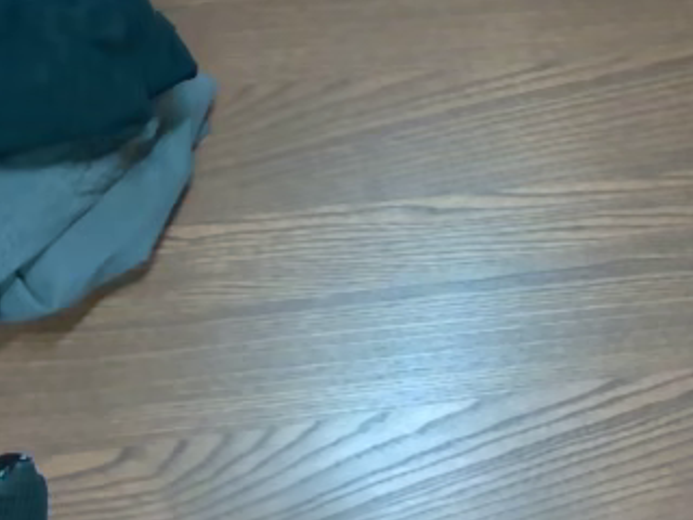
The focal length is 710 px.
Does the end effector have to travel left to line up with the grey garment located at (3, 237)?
Yes
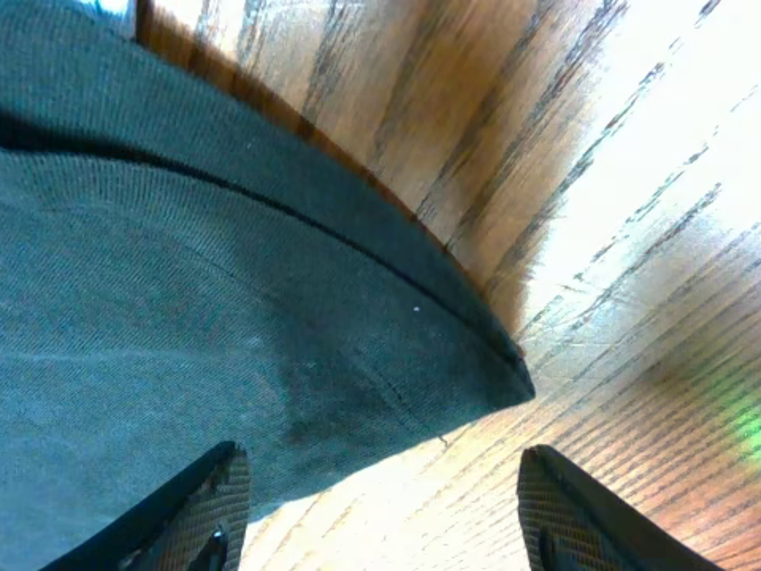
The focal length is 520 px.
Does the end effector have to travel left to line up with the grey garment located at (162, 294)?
Yes
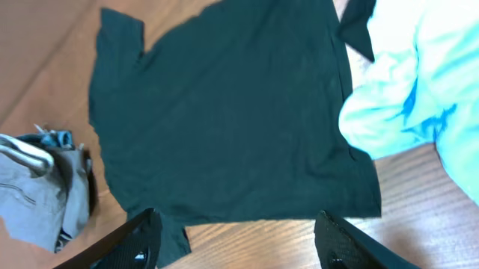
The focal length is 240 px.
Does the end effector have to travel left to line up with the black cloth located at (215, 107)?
Yes
